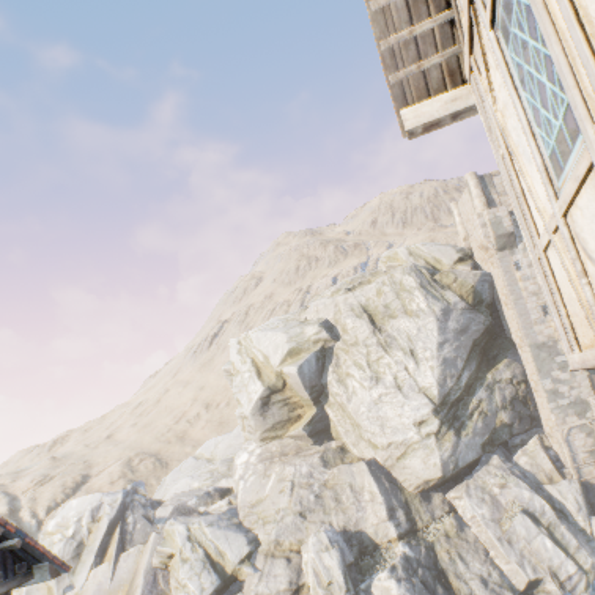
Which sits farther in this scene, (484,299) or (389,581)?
(484,299)

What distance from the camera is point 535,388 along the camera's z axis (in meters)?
31.7

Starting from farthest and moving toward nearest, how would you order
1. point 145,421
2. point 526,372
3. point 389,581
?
point 145,421 > point 526,372 > point 389,581

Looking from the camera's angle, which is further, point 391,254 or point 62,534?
point 391,254

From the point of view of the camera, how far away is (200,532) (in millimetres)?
29268

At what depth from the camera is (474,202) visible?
3916cm

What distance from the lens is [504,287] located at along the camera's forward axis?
32.9 meters

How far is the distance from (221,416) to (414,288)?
3579 centimetres

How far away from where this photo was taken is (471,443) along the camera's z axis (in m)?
30.1

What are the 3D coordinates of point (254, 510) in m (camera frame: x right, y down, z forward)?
(-2.56, 13.25, 31.11)

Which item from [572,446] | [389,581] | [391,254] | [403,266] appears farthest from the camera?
[391,254]

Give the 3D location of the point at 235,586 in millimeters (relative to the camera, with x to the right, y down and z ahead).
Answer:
(-3279, 15764, 27321)

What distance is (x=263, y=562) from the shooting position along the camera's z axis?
1085 inches

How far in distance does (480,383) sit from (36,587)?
2986cm

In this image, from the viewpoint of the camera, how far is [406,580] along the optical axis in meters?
25.4

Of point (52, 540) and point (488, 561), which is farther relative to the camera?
point (52, 540)

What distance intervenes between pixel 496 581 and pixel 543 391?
11.6m

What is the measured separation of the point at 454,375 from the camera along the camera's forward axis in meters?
31.1

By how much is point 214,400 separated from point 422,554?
4289 centimetres

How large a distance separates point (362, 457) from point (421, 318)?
9.86 metres

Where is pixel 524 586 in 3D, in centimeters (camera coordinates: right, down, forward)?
(1201, 1521, 2523)

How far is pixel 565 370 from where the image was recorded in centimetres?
3080

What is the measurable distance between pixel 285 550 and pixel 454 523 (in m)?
9.83
